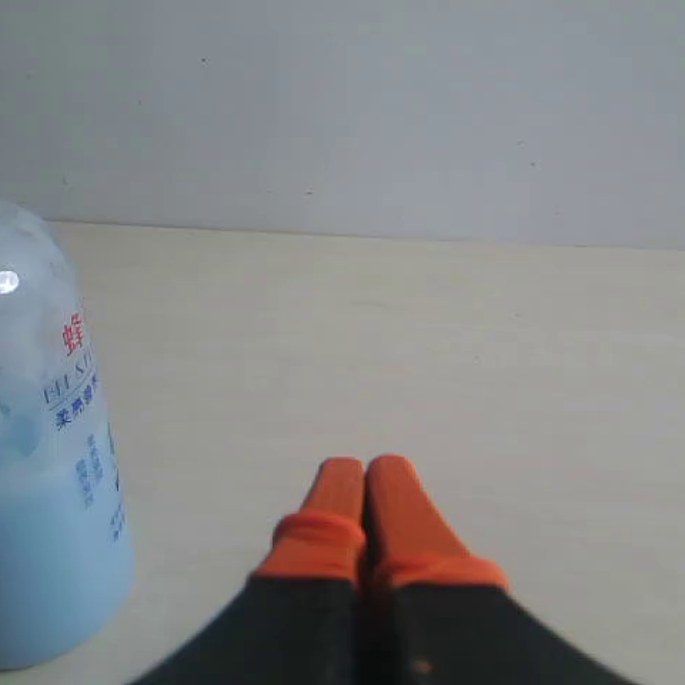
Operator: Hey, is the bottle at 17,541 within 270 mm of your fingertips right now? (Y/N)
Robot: Y
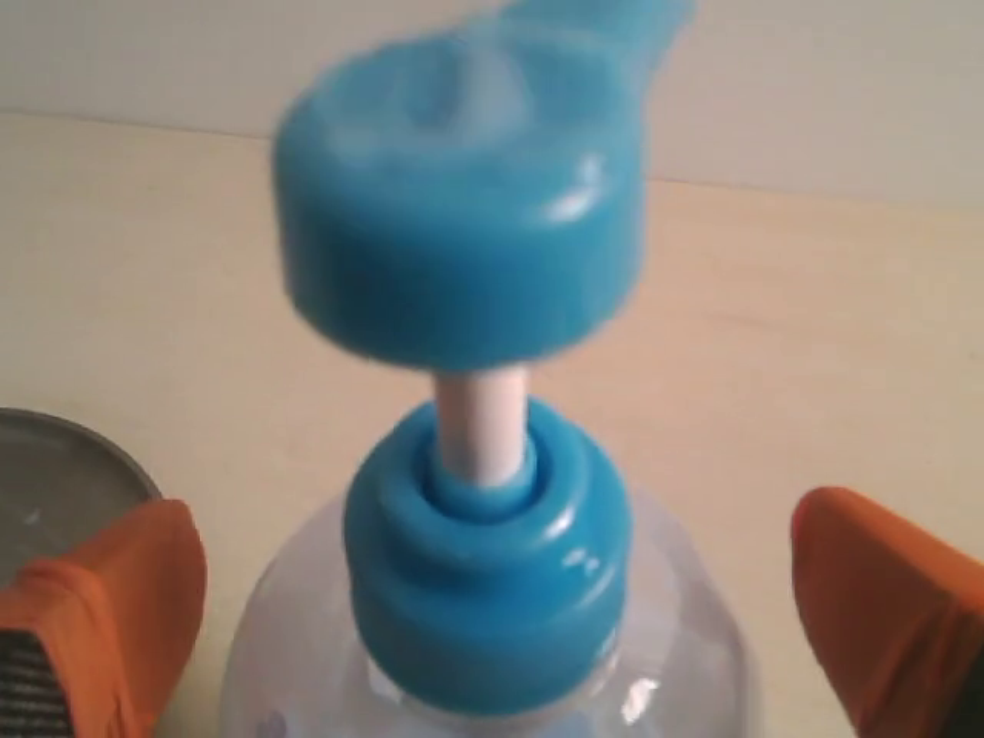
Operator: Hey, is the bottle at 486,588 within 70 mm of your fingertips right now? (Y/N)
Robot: Y
